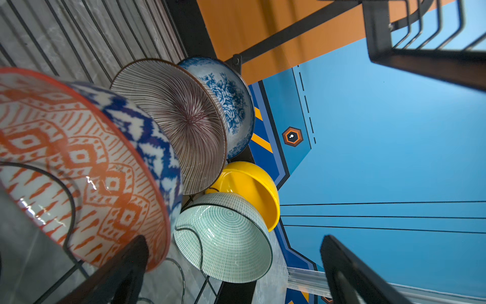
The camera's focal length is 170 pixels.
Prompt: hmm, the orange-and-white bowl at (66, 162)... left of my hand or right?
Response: left

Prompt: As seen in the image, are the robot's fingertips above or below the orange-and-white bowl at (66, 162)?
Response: below

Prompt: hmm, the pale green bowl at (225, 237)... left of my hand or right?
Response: left

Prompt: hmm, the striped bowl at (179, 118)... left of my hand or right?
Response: left

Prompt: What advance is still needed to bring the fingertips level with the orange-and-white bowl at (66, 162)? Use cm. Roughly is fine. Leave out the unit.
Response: 5

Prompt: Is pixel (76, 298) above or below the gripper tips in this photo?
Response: below

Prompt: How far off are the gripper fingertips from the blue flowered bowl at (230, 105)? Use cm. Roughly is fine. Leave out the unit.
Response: 18

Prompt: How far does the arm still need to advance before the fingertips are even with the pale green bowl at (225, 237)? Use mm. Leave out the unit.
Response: 96

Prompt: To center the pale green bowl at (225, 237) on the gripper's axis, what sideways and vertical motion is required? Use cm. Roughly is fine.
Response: left by 1 / down by 12

